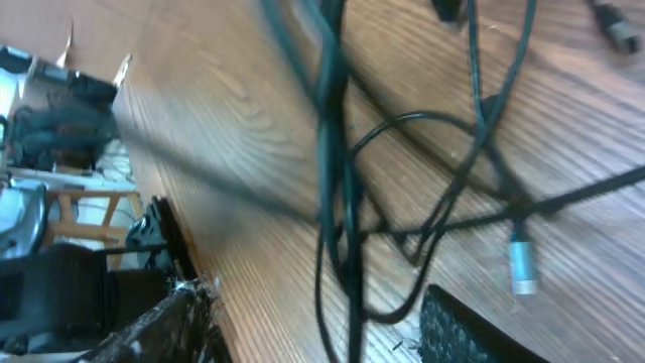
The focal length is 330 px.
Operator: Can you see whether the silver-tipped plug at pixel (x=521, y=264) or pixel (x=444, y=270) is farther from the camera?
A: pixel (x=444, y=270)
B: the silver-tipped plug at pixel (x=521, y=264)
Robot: A
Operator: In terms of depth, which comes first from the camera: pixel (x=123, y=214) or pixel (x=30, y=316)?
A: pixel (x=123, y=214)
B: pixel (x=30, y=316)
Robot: B
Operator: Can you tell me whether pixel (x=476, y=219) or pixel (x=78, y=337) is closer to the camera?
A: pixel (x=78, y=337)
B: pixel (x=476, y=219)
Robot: B
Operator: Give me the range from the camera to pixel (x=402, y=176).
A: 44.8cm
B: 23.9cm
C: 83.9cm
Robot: B
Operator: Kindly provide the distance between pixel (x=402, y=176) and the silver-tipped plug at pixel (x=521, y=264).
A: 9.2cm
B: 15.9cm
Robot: A
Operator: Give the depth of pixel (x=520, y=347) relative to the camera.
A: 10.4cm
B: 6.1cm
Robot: B
